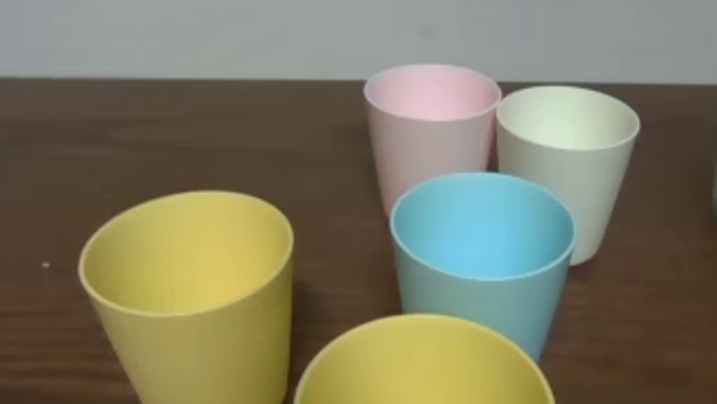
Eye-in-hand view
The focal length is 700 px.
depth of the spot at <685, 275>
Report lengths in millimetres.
374 mm

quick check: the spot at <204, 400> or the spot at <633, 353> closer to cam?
the spot at <204, 400>

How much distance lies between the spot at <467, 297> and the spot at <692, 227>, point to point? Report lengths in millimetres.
226 mm

